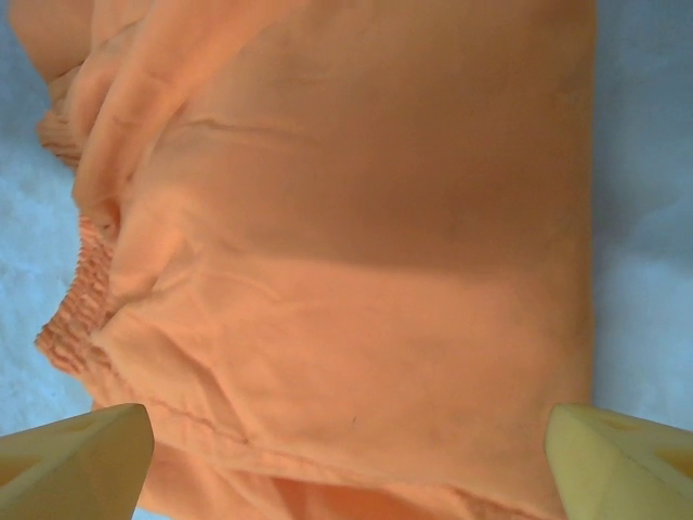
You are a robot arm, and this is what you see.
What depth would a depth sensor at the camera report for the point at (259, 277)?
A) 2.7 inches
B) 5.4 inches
B

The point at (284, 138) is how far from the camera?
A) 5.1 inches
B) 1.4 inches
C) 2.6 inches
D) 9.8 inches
A

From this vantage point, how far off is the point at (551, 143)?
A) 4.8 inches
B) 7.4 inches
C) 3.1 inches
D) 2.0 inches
A

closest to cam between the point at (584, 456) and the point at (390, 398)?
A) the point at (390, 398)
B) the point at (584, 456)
B

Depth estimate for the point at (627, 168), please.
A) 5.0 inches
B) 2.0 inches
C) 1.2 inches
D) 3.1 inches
A

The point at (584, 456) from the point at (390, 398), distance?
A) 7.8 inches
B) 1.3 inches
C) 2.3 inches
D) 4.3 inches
C

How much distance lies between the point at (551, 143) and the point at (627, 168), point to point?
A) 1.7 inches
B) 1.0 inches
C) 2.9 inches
B

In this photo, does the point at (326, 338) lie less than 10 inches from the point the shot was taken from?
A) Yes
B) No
A

